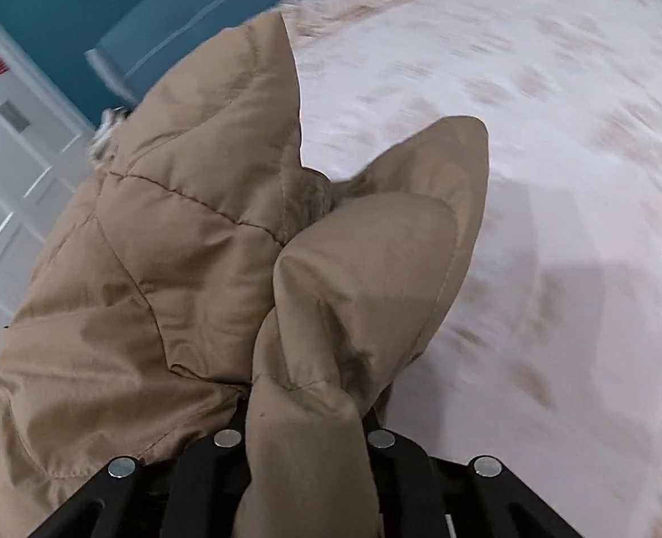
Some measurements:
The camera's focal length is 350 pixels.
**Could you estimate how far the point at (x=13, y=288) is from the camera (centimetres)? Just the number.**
98.1

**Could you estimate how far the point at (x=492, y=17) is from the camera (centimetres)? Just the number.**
50.4

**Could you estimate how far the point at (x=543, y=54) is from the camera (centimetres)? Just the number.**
34.6

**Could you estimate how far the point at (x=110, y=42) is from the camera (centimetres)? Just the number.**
120.9

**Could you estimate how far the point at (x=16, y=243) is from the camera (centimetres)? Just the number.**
104.3

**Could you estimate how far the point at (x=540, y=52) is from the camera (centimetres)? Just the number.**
35.1

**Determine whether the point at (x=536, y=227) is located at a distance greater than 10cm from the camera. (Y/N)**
Y.

